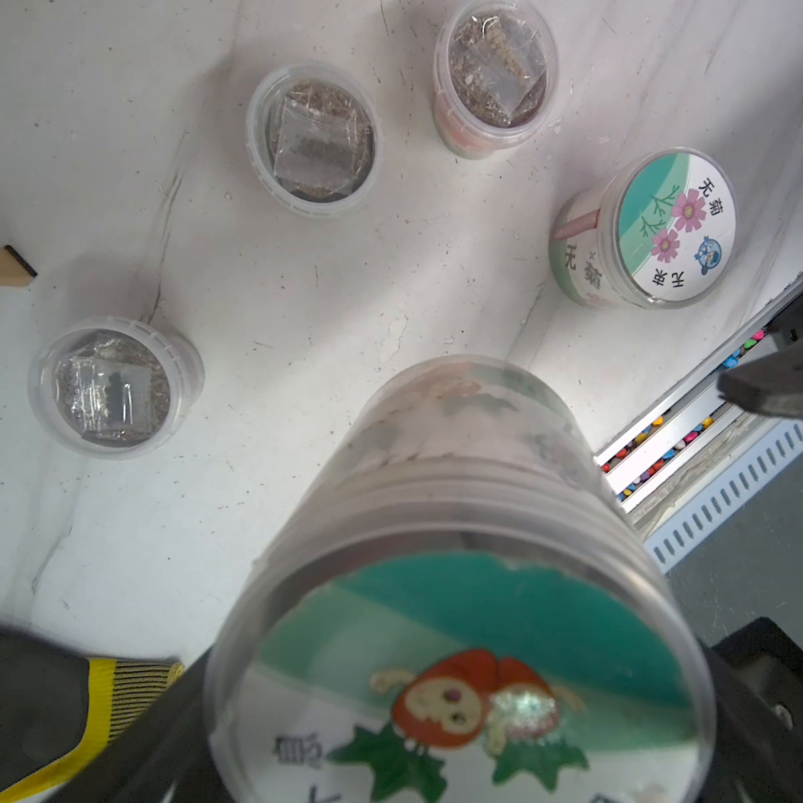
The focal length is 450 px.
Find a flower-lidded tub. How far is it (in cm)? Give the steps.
Position in the image: (646, 232)
Opposite edges: (613, 176), (683, 305)
Size in the image = √((683 − 613)² + (305 − 176)²) = 147 px
Real size ≈ 8.0 cm
Depth = focal length × real size / size in the image = 450 × 8.0 / 147 = 24.5 cm
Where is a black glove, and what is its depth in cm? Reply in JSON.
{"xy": [9, 709], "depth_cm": 29.1}
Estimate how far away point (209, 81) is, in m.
0.27
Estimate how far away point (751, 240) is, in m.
0.37
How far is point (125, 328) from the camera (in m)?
0.23
